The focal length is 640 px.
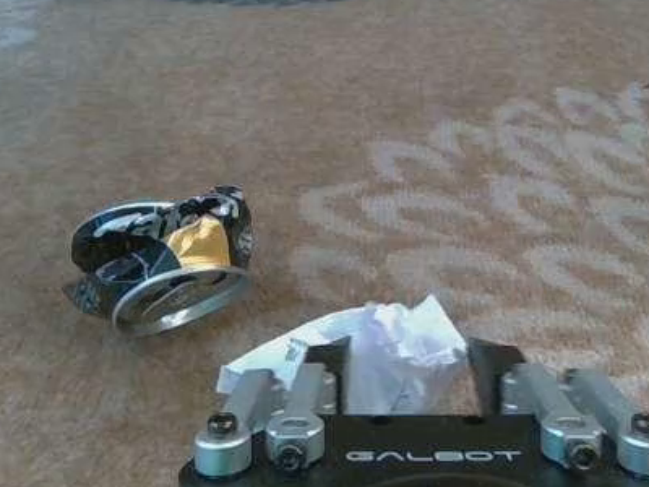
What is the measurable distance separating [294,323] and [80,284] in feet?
0.275

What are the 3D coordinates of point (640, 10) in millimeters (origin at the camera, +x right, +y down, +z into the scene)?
(263, -194, 498)

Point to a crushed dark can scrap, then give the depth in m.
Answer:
(164, 260), 0.228 m

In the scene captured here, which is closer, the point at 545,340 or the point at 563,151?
the point at 545,340

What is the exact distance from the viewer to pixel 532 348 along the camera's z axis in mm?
247

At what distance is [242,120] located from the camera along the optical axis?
1.327 ft

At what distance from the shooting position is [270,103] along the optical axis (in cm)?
41.9

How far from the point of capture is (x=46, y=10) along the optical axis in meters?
0.582

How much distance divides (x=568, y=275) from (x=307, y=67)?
0.855 ft

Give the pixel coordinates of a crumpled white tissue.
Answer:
[406, 343]

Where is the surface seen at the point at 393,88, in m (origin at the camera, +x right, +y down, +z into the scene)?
(0.047, -0.105, 0.424)

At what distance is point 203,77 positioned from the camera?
456 mm

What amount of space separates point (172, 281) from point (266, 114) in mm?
202

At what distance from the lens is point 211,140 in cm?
38.8

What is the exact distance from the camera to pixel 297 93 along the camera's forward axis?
16.81 inches

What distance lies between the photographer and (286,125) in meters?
0.395

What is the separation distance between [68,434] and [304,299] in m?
0.102

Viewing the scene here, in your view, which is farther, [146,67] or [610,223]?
[146,67]

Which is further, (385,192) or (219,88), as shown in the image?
(219,88)
